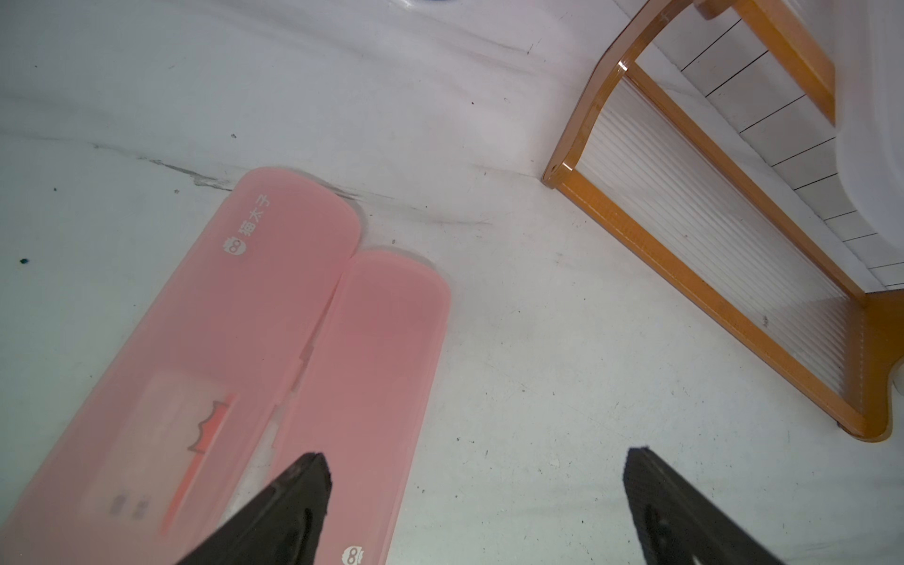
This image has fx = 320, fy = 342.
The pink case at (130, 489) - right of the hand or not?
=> No.
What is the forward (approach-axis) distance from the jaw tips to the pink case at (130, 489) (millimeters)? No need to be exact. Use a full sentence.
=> For the fingertips to be even with the pink case at (130, 489), the arm must advance 30 millimetres.
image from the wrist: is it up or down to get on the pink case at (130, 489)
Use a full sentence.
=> In my own camera frame, to point at the pink case at (130, 489) I have to go down.
